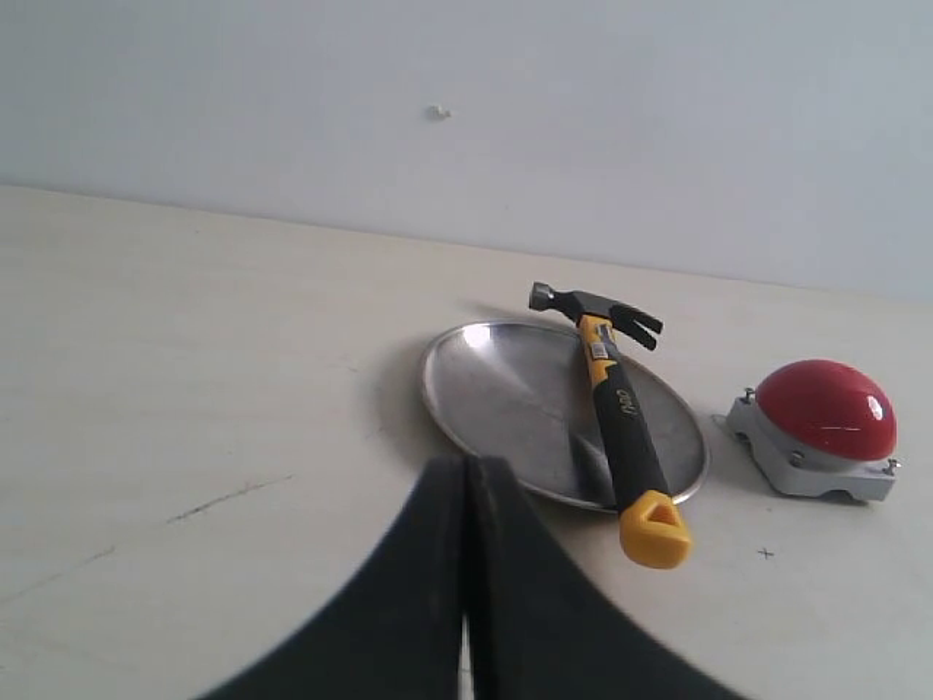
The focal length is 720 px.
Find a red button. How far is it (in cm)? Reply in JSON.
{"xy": [821, 401], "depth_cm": 48.4}
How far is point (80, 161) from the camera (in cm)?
61.7
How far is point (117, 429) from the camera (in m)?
0.396
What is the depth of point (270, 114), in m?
0.625
